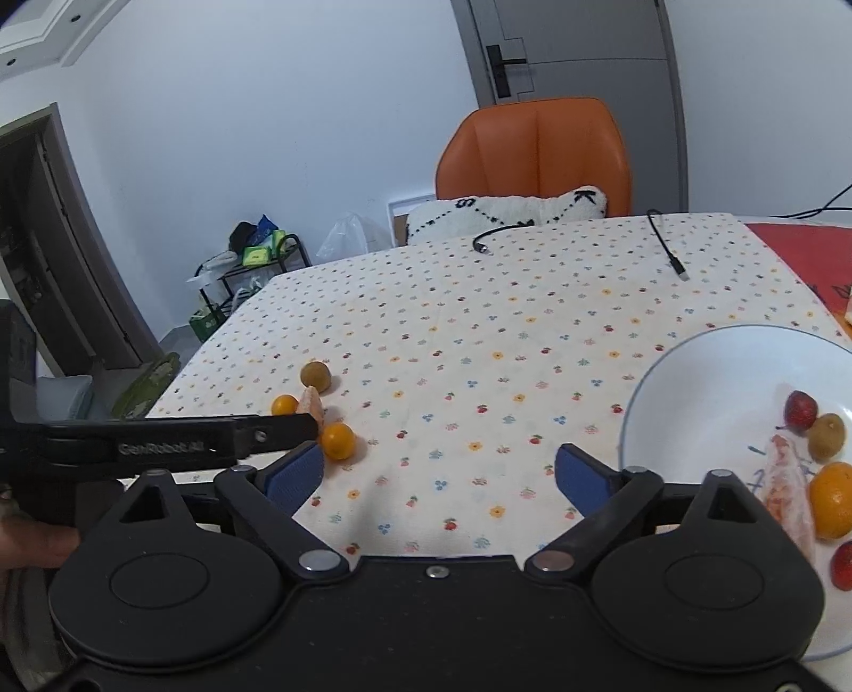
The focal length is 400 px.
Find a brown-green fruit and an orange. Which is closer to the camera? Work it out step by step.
Brown-green fruit: pixel (314, 376), depth ≈ 31.5 cm
Orange: pixel (338, 438), depth ≈ 24.7 cm
Depths: 24.7 < 31.5
Answer: orange
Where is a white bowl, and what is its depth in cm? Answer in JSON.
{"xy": [708, 407], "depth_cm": 19.5}
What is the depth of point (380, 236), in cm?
171.1
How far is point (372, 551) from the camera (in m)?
0.20
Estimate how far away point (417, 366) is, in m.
0.32
